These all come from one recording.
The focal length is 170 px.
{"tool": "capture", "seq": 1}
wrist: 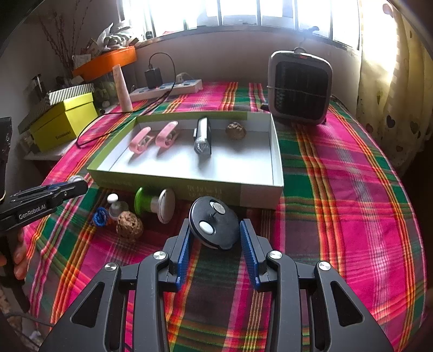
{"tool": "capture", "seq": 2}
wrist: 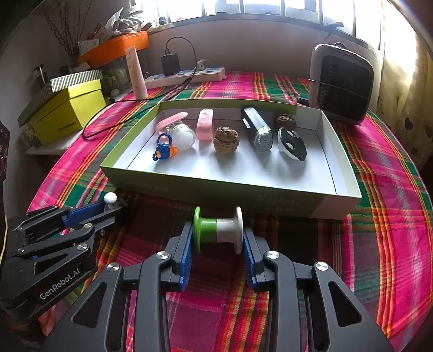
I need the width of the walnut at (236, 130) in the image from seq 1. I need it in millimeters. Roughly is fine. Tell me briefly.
roughly 29mm
